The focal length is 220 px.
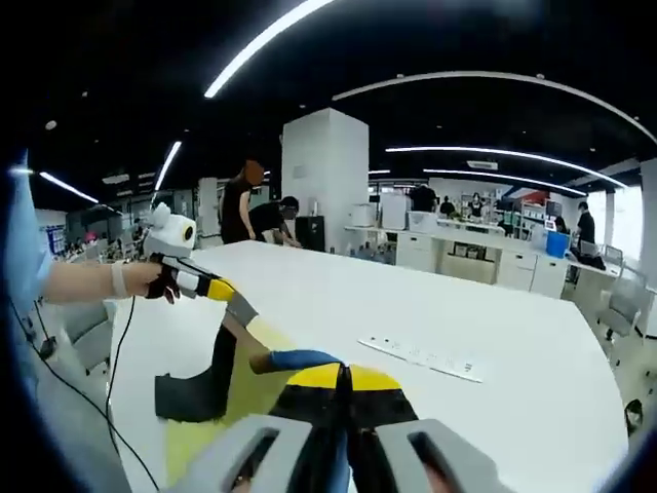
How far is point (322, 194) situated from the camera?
2726 mm

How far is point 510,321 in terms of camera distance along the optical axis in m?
0.470

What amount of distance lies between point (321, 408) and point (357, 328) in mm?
471

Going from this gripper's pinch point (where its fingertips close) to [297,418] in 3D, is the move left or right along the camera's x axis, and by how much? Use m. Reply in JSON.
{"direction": "left", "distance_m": 0.026}

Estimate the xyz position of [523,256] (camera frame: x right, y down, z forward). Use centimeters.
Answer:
(173.8, -4.8, 151.4)

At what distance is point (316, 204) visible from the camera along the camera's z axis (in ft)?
9.071

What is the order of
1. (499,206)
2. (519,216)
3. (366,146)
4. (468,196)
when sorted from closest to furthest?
(366,146) → (519,216) → (499,206) → (468,196)

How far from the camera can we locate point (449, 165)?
499.6 cm

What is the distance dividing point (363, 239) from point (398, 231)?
0.933 meters

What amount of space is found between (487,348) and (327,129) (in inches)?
114.43

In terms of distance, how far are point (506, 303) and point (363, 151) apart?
3125 millimetres

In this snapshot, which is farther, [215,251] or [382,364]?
[215,251]

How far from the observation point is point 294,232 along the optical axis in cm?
287.3

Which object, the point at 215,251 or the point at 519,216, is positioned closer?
the point at 215,251

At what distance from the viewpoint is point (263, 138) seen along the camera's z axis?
3.707m

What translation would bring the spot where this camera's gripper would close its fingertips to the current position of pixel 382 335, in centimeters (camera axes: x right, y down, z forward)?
(9.0, 11.9, 35.7)

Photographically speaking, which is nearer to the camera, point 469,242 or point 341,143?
point 469,242

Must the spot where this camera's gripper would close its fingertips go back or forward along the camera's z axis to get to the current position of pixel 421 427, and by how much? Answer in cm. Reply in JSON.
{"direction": "back", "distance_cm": 7.8}

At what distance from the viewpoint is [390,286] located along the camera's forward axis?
78.6cm

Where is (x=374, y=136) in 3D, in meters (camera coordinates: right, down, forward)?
(0.736, -2.670, 4.033)

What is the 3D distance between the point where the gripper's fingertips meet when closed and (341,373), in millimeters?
31

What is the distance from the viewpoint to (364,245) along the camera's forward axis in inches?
123.66

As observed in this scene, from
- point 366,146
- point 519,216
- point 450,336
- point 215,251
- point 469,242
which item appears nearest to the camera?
point 450,336

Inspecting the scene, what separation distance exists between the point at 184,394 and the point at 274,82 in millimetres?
3181

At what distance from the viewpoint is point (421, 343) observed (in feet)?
1.453

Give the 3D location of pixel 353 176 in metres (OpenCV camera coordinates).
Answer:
(0.205, -1.242, 2.988)

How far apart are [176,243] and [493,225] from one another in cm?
550.9
